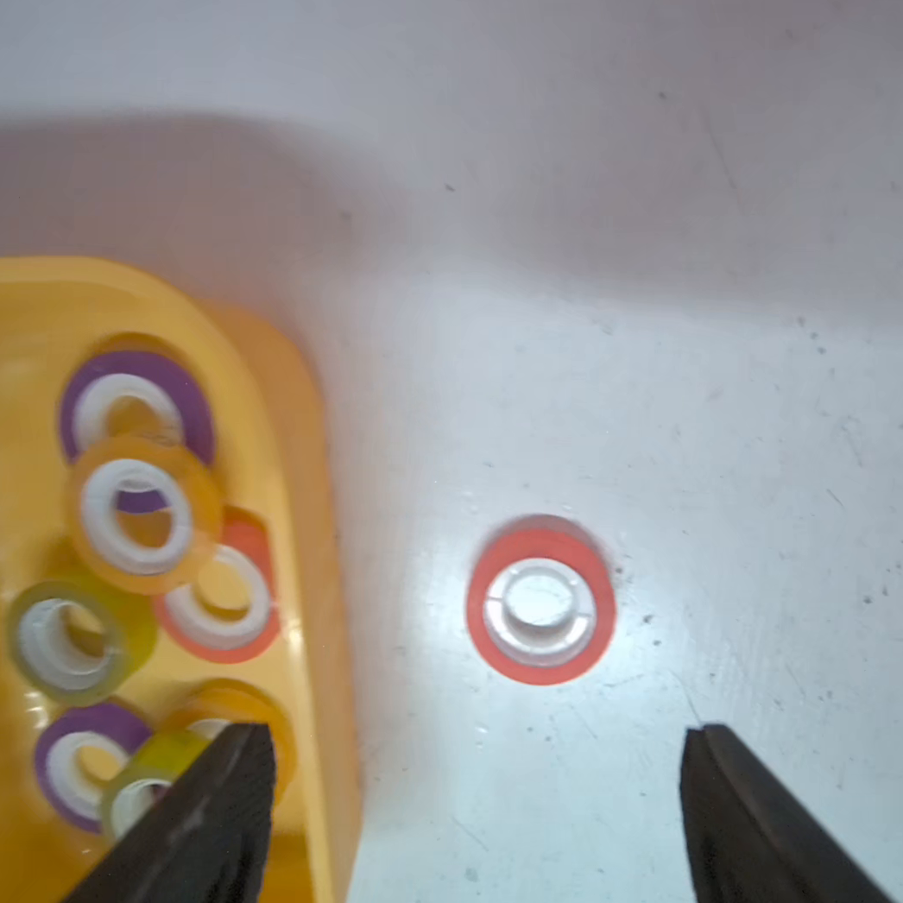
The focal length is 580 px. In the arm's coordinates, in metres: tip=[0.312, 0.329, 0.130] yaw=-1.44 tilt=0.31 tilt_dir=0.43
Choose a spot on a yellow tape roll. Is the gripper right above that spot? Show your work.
Yellow tape roll: pixel (128, 464)
Spot straight below the gripper: (530, 519)
Gap right in the picture ≈ -0.140 m
Gap up in the picture ≈ 0.019 m
Picture right, in the arm's axes = (cos(yaw), sin(yaw)) = (cos(-1.44), sin(-1.44)) = (0.130, -0.991)
Picture up, in the arm's axes = (-sin(yaw), cos(yaw)) = (0.991, 0.130)
Move = gap right × picture right + gap up × picture up = -0.140 × (0.130, -0.991) + 0.019 × (0.991, 0.130) = (0.001, 0.141) m
New position = tip + move = (0.312, 0.329) + (0.001, 0.141) = (0.313, 0.470) m
Distance to move = √(0.001² + 0.141²) = 0.141 m
Lined up (within 0.02 m)? 0.141 ≥ 0.02, so no
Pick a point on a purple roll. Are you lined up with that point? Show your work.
Purple roll: pixel (104, 726)
Spot straight below the gripper: (530, 519)
Gap right in the picture ≈ -0.173 m
Gap up in the picture ≈ -0.087 m
Picture right, in the arm's axes = (cos(yaw), sin(yaw)) = (cos(-1.44), sin(-1.44)) = (0.130, -0.991)
Picture up, in the arm's axes = (-sin(yaw), cos(yaw)) = (0.991, 0.130)
Move = gap right × picture right + gap up × picture up = -0.173 × (0.130, -0.991) + (-0.087) × (0.991, 0.130) = (-0.109, 0.160) m
New position = tip + move = (0.312, 0.329) + (-0.109, 0.160) = (0.203, 0.489) m
Distance to move = √((-0.109)² + 0.160²) = 0.194 m
Lined up (within 0.02 m)? 0.194 ≥ 0.02, so no
